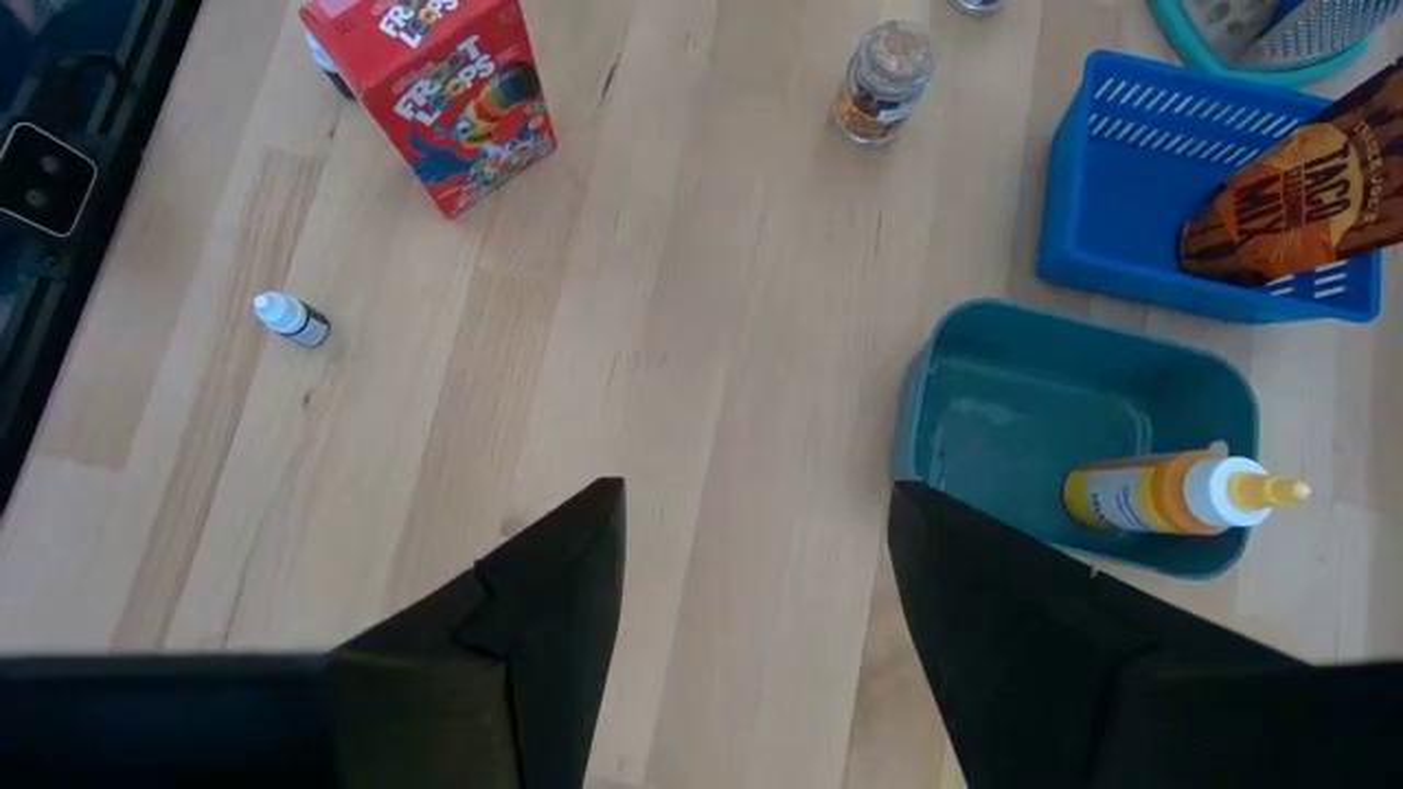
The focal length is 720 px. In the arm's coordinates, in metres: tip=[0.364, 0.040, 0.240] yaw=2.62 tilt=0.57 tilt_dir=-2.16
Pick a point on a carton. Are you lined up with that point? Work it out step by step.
Carton: at (430, 97)
Spot straight below the gripper: (699, 532)
Error right in the picture ≈ -0.114 m
Error up in the picture ≈ 0.172 m
Picture right, in the arm's axes = (cos(yaw), sin(yaw)) = (cos(2.62), sin(2.62)) = (-0.867, 0.498)
Picture up, in the arm's axes = (-sin(yaw), cos(yaw)) = (-0.498, -0.867)
Move = error right × picture right + error up × picture up = -0.114 × (-0.867, 0.498) + 0.172 × (-0.498, -0.867) = (0.013, -0.206) m
Goal = tip + move = (0.364, 0.040) + (0.013, -0.206) = (0.377, -0.166) m
Distance to move = √(0.013² + (-0.206)²) = 0.206 m
Lined up (within 0.02 m)? 0.206 ≥ 0.02, so no
